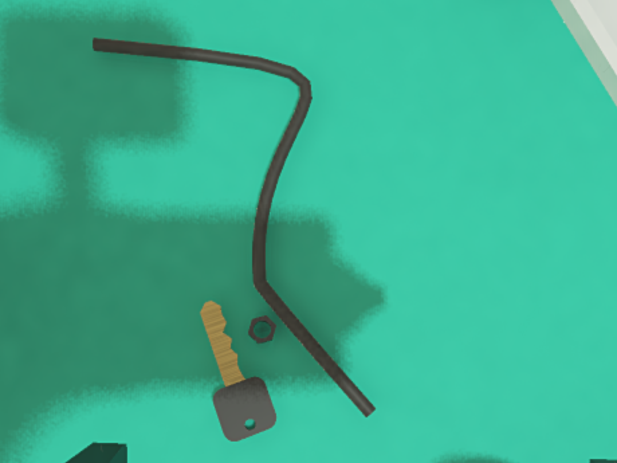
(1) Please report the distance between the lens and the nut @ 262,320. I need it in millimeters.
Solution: About 266 millimetres.
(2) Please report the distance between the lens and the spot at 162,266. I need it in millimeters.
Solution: About 273 millimetres.
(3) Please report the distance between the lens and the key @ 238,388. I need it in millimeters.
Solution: About 261 millimetres.
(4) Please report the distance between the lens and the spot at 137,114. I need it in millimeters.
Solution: About 287 millimetres.
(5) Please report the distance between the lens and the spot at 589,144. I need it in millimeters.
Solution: About 298 millimetres.
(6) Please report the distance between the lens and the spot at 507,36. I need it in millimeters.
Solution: About 307 millimetres.
